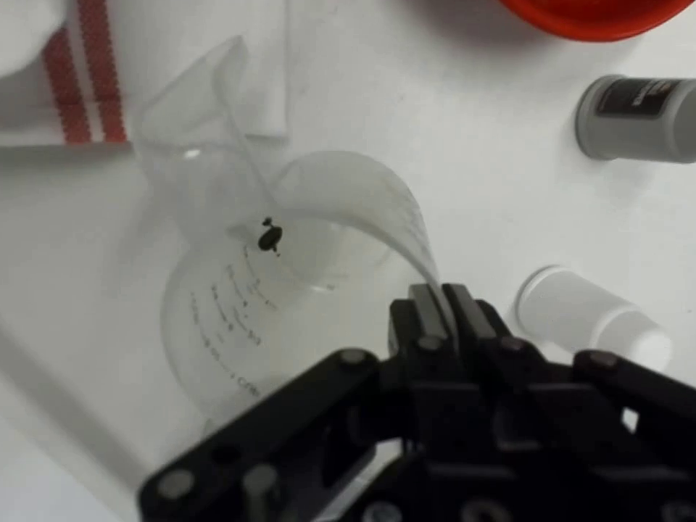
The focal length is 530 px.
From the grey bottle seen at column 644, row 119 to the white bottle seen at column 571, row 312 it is 10.2 cm.
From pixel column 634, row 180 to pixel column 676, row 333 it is 12.1 cm.
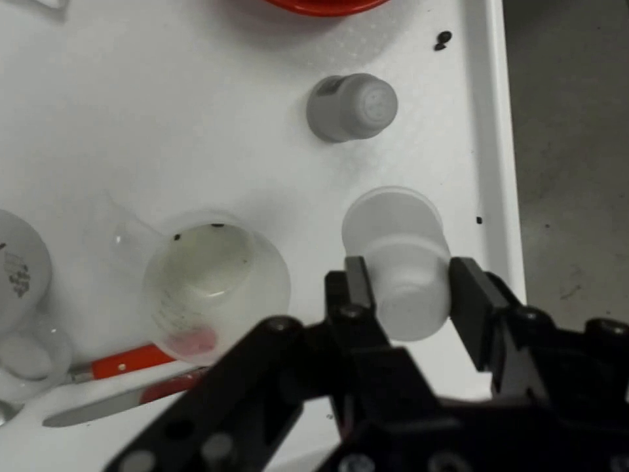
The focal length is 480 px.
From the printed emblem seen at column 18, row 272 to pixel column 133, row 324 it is 9.3 cm.
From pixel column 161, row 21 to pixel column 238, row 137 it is 8.5 cm.
